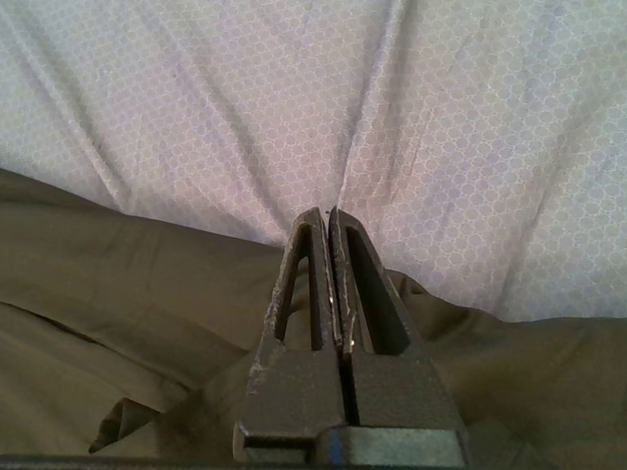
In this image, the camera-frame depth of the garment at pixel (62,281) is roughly 26.4 centimetres.
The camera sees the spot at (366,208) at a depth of 27.5 centimetres.
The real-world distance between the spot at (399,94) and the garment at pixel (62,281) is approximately 24.7 centimetres.
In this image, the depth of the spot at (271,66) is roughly 29.6 centimetres.
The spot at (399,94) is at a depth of 27.5 centimetres.
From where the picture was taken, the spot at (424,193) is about 26.9 centimetres away.
